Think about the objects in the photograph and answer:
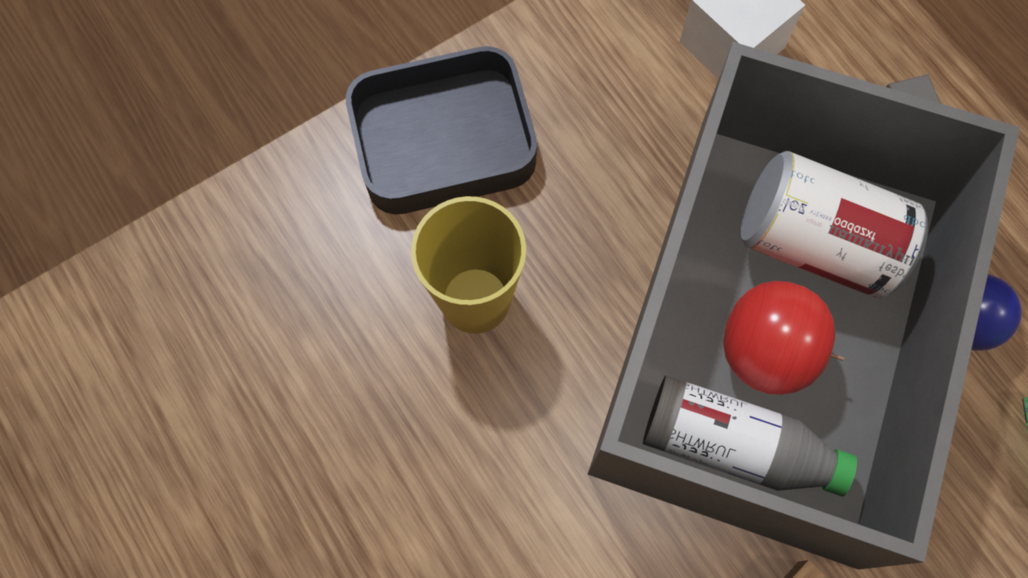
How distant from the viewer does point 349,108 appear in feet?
2.547

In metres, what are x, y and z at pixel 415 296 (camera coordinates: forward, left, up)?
(0.764, 0.075, -0.006)

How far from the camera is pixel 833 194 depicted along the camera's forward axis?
2.247 ft

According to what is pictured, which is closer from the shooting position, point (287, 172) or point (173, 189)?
point (287, 172)

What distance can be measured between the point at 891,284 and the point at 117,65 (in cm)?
132.1

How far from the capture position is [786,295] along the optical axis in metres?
0.682

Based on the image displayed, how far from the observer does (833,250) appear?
0.690 meters

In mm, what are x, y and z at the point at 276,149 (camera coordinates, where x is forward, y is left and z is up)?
(802, 191, 112)

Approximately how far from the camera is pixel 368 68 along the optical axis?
159.7 centimetres

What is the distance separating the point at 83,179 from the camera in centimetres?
154.1

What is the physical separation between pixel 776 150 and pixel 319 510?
44.6cm

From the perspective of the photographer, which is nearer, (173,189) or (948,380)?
(948,380)

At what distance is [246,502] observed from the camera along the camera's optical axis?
0.718m

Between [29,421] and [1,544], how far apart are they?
8.8 cm

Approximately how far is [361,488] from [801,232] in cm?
35.9

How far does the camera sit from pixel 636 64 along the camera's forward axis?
0.824 m

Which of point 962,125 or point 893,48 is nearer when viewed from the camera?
point 962,125
